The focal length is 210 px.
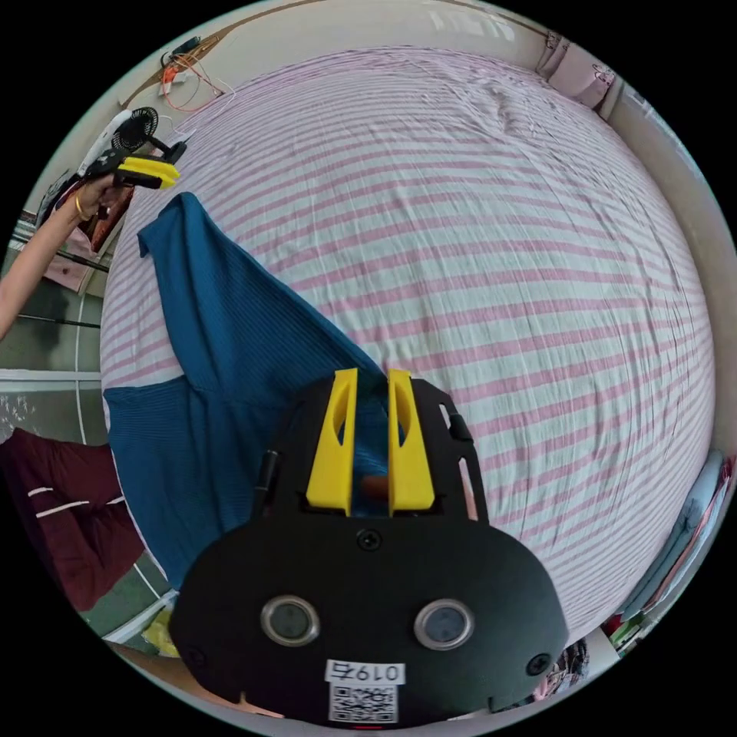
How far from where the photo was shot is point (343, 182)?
206 mm

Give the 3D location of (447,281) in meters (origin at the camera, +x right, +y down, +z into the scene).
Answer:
(0.074, -0.091, 0.192)

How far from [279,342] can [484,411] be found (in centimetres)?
21.2

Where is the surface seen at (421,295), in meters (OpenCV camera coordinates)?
(0.048, -0.077, 0.196)

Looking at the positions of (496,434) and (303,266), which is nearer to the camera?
(496,434)

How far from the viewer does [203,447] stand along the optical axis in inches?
8.44

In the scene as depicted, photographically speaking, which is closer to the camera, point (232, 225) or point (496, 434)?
point (496, 434)

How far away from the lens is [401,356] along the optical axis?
0.20 metres

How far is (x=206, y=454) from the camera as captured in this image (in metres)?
0.21

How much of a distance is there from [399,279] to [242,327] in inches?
6.89

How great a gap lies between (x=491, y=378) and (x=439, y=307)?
8.4 centimetres

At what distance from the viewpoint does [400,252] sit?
0.20m

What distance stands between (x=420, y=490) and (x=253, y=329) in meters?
0.22

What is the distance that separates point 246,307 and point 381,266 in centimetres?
15.4

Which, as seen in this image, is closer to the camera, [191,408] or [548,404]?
[548,404]

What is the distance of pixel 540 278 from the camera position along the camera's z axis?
0.578ft

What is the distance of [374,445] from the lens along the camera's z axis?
18.3cm

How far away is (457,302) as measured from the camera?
191 millimetres

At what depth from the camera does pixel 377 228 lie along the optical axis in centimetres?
20.1

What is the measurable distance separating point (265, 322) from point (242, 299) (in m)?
0.05

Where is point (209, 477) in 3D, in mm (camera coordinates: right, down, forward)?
(-209, 131, 211)
